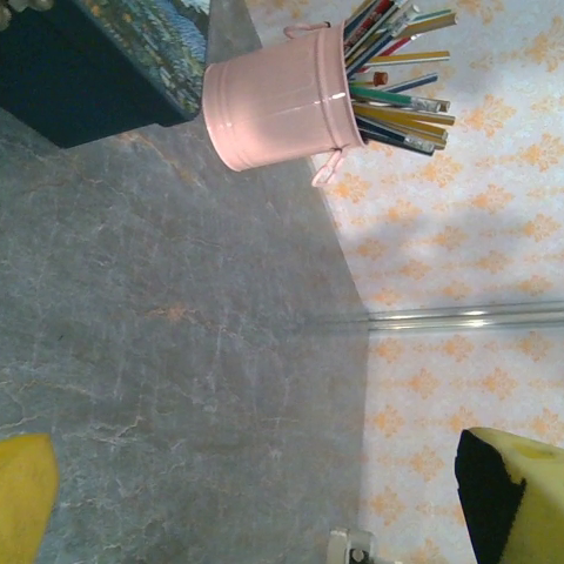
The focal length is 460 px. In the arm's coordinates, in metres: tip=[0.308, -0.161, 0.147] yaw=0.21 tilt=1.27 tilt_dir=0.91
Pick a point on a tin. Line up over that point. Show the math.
Tin: at (81, 84)
Where the gripper would land: left of the image
Gap right in the image ≈ 0.029 m
Gap up in the image ≈ 0.130 m
Image right, in the arm's axes = (cos(yaw), sin(yaw)) = (cos(0.21), sin(0.21)) = (0.978, 0.208)
Image up, in the arm's axes = (-sin(yaw), cos(yaw)) = (-0.208, 0.978)
Move = gap right * image right + gap up * image up = 0.029 * (0.978, 0.208) + 0.130 * (-0.208, 0.978) = (0.001, 0.133) m
Goal = tip + move = (0.308, -0.161) + (0.001, 0.133) = (0.309, -0.028) m
Distance to move = sqrt(0.001^2 + 0.133^2) = 0.133 m
Lined up already (within 0.02 m)? 0.133 >= 0.02, so no
